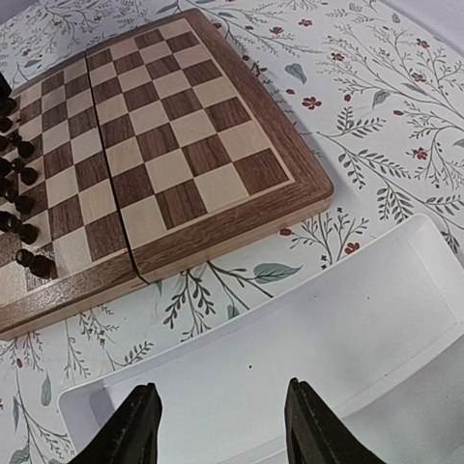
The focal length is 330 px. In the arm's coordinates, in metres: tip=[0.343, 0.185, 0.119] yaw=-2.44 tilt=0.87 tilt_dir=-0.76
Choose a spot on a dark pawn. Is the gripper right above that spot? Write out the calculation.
Dark pawn: at (39, 265)
Where the gripper would land: (242, 382)
Offset right in the picture ~ -0.138 m
Offset up in the picture ~ 0.076 m
Picture right, in the arm's axes = (cos(yaw), sin(yaw)) = (cos(-2.44), sin(-2.44)) = (-0.764, -0.645)
Picture up, in the arm's axes = (-sin(yaw), cos(yaw)) = (0.645, -0.764)
Move = offset right * picture right + offset up * picture up = -0.138 * (-0.764, -0.645) + 0.076 * (0.645, -0.764) = (0.154, 0.031) m
New position = tip + move = (0.343, 0.185) + (0.154, 0.031) = (0.497, 0.216) m
Distance to move = sqrt(0.154**2 + 0.031**2) = 0.157 m
Lined up (within 0.02 m)? 0.157 >= 0.02, so no
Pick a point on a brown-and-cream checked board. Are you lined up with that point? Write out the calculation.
Brown-and-cream checked board: at (168, 155)
Where the gripper would land: (242, 382)
Offset right in the picture ~ -0.046 m
Offset up in the picture ~ 0.161 m
Picture right, in the arm's axes = (cos(yaw), sin(yaw)) = (cos(-2.44), sin(-2.44)) = (-0.764, -0.645)
Picture up, in the arm's axes = (-sin(yaw), cos(yaw)) = (0.645, -0.764)
Move = offset right * picture right + offset up * picture up = -0.046 * (-0.764, -0.645) + 0.161 * (0.645, -0.764) = (0.139, -0.093) m
New position = tip + move = (0.343, 0.185) + (0.139, -0.093) = (0.482, 0.092) m
Distance to move = sqrt(0.139**2 + (-0.093)**2) = 0.167 m
Lined up (within 0.02 m)? 0.167 >= 0.02, so no
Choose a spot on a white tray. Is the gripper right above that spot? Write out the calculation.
White tray: at (390, 333)
Where the gripper would land: (242, 382)
Offset right in the picture ~ 0.100 m
Offset up in the picture ~ 0.023 m
Picture right, in the arm's axes = (cos(yaw), sin(yaw)) = (cos(-2.44), sin(-2.44)) = (-0.764, -0.645)
Picture up, in the arm's axes = (-sin(yaw), cos(yaw)) = (0.645, -0.764)
Move = offset right * picture right + offset up * picture up = 0.100 * (-0.764, -0.645) + 0.023 * (0.645, -0.764) = (-0.062, -0.082) m
New position = tip + move = (0.343, 0.185) + (-0.062, -0.082) = (0.281, 0.103) m
Distance to move = sqrt((-0.062)**2 + (-0.082)**2) = 0.103 m
Lined up (within 0.02 m)? 0.103 >= 0.02, so no
